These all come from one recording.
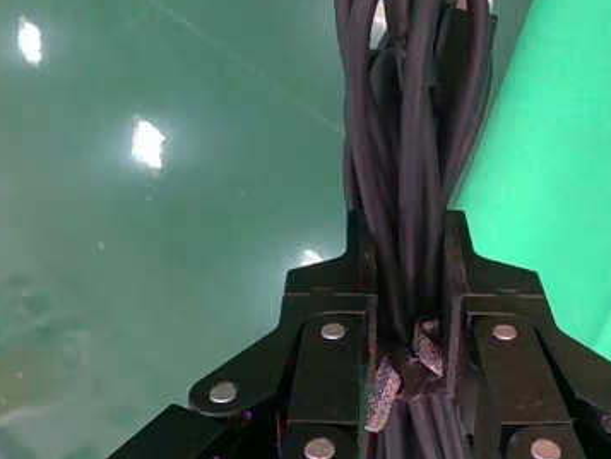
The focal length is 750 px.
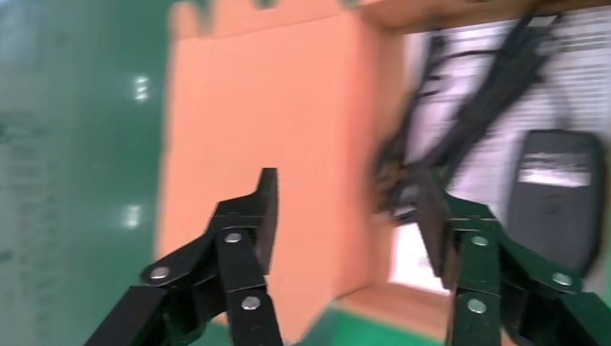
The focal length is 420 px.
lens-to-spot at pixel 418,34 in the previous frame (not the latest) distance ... 13.9 cm
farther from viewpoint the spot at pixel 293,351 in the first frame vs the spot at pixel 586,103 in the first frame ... the spot at pixel 586,103 in the first frame
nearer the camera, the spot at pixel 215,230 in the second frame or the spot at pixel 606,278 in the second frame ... the spot at pixel 215,230 in the second frame
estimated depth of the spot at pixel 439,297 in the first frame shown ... 15.1 cm
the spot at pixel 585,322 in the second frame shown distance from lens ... 8.8 cm
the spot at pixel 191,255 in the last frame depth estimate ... 11.4 cm
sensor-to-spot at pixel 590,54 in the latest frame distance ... 26.2 cm
